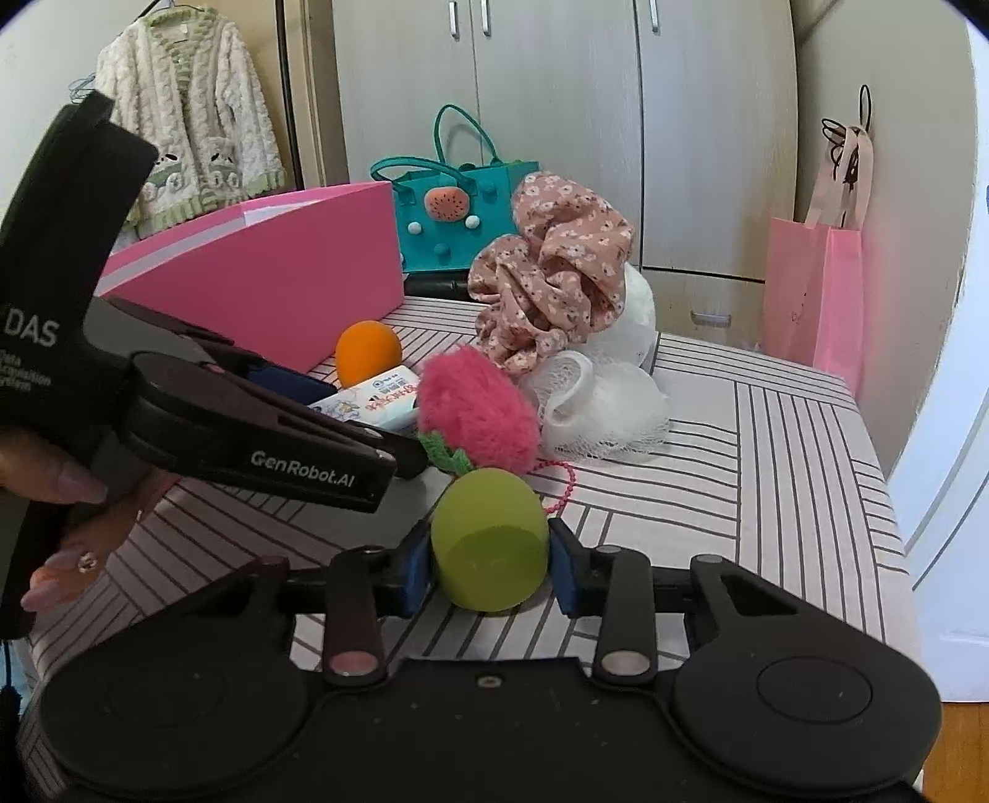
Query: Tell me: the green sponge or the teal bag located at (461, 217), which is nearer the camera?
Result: The green sponge is closest.
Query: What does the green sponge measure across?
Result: 3.3 centimeters
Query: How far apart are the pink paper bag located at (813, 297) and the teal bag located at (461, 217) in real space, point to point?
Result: Roughly 61.8 centimeters in a straight line.
